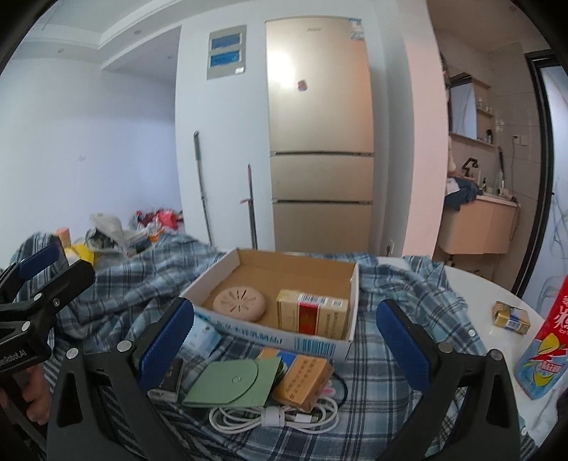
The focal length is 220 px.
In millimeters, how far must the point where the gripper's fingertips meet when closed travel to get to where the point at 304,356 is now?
100

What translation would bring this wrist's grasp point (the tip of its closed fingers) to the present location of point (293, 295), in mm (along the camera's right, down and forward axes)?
(12, 38, 139)

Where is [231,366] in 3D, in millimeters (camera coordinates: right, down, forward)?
(-55, 139, 201)

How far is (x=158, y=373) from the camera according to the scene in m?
0.064

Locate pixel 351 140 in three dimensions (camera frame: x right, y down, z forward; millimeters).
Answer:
(333, -468, 947)

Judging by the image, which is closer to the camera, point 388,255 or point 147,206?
point 388,255

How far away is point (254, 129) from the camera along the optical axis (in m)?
1.471

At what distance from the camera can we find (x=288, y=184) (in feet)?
3.563

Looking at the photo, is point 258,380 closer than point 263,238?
Yes

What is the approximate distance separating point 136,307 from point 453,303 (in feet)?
1.683

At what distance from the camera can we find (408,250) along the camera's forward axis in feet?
3.882

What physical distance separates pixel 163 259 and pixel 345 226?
2.966 ft

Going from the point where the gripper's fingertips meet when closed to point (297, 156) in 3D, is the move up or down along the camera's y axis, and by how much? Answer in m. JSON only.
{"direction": "up", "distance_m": 0.432}

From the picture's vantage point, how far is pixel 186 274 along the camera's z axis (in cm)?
40.1

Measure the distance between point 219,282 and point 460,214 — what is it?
53.94 inches

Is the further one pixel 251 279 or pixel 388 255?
pixel 388 255

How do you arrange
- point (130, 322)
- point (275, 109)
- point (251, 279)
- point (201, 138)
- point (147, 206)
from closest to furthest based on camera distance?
point (130, 322)
point (251, 279)
point (275, 109)
point (201, 138)
point (147, 206)

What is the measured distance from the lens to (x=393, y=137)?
4.080 feet

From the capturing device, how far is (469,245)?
1079mm

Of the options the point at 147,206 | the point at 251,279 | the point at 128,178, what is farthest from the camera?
the point at 147,206

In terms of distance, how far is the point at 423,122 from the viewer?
89.2cm

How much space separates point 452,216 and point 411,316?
3.917ft

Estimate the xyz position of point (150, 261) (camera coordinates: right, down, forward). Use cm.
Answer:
(-28.6, 5.2, 40.6)

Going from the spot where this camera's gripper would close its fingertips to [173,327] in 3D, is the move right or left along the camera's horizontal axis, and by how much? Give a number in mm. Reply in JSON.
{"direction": "left", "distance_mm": 51}

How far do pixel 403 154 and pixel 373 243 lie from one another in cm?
78.6

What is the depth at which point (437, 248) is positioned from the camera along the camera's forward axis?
4.311 feet

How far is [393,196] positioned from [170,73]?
337.8cm
